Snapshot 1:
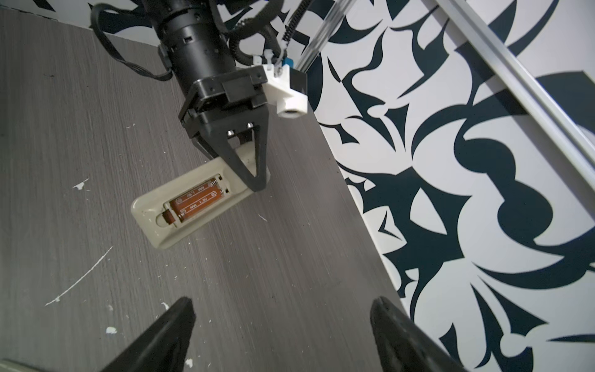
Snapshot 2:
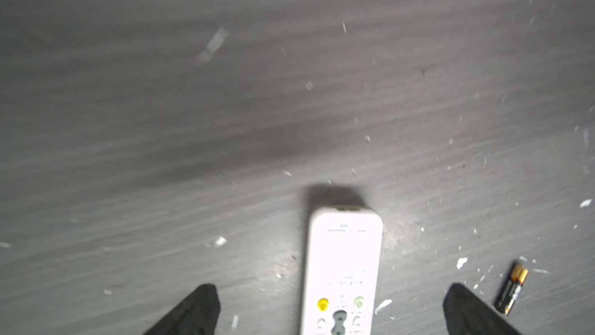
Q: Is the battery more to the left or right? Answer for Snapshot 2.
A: right
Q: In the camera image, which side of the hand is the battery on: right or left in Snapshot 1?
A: left
